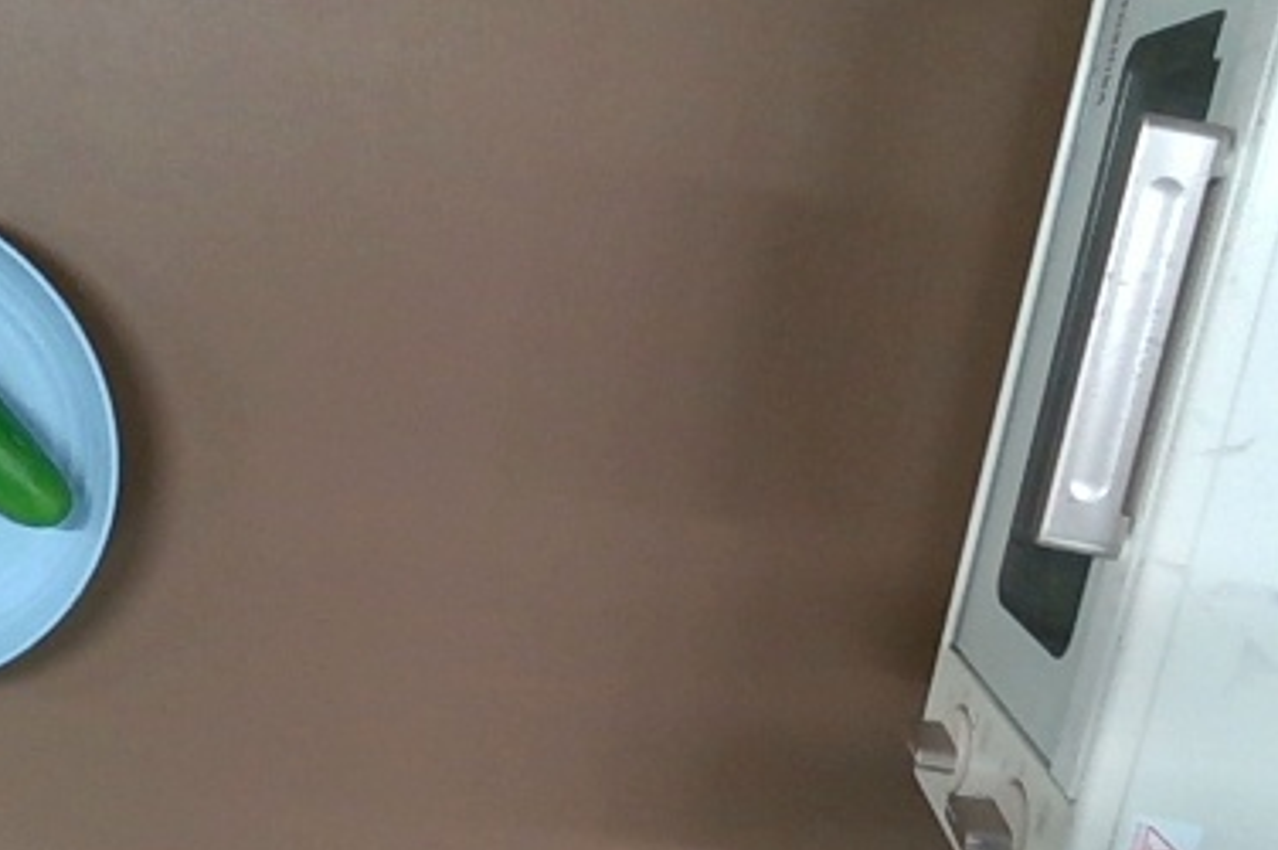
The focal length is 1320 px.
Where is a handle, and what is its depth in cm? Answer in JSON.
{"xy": [1174, 154], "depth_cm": 38.7}
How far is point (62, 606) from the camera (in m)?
0.59
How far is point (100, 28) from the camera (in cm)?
55.9
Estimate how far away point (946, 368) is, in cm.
59.2
